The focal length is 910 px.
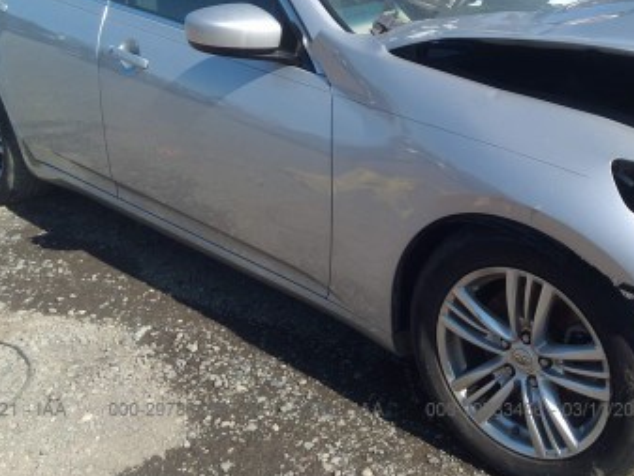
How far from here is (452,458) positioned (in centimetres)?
288

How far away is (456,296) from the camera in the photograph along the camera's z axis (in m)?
2.68

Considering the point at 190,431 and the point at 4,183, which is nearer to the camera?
the point at 190,431

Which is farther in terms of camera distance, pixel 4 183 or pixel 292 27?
pixel 4 183

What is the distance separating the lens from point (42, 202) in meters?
5.07

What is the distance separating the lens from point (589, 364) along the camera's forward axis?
8.16 feet

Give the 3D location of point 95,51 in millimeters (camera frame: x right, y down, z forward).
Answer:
(-898, -760, 3776)

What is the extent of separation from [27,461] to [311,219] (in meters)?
1.17

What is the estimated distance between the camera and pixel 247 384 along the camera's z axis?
3.32 metres

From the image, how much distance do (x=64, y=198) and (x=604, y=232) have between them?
3553 mm

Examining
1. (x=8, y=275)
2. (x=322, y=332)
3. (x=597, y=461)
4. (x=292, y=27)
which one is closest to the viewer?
(x=597, y=461)

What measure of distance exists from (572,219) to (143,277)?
238 centimetres

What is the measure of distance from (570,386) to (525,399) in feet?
0.58

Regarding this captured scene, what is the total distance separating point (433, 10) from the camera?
10.4 feet

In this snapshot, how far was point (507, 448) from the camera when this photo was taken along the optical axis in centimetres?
271

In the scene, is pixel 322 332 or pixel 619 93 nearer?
pixel 619 93

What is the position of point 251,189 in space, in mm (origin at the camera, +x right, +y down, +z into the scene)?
(-226, -172, 3206)

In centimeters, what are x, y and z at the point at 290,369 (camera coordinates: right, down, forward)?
(-9, 48, 339)

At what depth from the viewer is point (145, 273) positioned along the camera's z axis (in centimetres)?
422

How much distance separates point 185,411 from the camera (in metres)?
3.21

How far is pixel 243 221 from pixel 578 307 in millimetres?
1355

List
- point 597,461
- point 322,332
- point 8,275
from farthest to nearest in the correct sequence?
point 8,275 > point 322,332 > point 597,461

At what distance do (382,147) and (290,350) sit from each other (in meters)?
1.09
